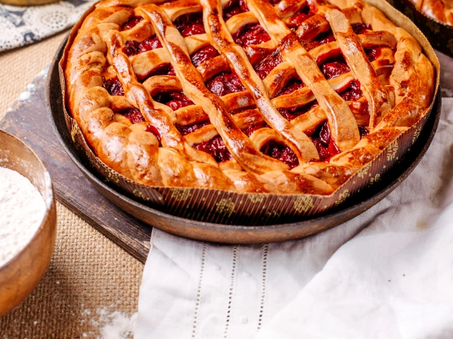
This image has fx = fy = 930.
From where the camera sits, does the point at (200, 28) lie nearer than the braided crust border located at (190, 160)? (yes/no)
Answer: no
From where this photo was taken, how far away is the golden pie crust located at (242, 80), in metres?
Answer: Roughly 0.648 metres.
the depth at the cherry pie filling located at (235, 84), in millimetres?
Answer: Approximately 656 millimetres.
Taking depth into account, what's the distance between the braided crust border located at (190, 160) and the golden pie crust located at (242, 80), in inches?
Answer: 3.2 inches or so.
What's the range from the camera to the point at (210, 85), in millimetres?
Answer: The camera is 657 millimetres from the point at (210, 85).
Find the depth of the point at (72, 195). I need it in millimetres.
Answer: The camera is 661 millimetres from the point at (72, 195).
